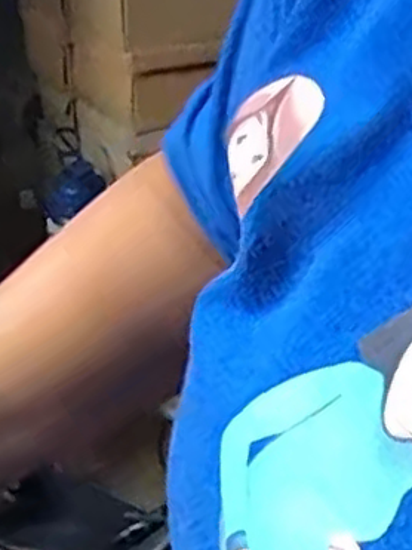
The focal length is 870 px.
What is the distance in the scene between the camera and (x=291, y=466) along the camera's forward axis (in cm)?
18.1

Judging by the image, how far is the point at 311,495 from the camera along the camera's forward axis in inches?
6.87

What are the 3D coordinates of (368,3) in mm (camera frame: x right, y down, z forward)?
(39, -65, 217)

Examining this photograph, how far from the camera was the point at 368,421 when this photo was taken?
0.18 metres

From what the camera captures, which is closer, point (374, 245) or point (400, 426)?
point (400, 426)

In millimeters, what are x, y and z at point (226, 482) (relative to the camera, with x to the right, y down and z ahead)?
(4, 46, 192)

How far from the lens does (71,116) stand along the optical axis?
1272 millimetres

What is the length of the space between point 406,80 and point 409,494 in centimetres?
9.4

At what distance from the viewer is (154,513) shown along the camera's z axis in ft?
2.24

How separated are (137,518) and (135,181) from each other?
0.37 metres

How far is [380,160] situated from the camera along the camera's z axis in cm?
20.5

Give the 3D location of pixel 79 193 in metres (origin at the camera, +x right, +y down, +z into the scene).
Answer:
(-0.163, -0.104, 1.119)

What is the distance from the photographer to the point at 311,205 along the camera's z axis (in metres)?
0.21

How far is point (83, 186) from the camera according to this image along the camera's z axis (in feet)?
3.68

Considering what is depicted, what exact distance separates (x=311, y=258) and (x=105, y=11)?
93.3 centimetres

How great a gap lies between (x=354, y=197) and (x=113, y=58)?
3.057 ft

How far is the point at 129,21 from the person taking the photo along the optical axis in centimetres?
105.4

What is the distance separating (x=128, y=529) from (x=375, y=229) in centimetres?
54.1

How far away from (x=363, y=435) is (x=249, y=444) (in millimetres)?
28
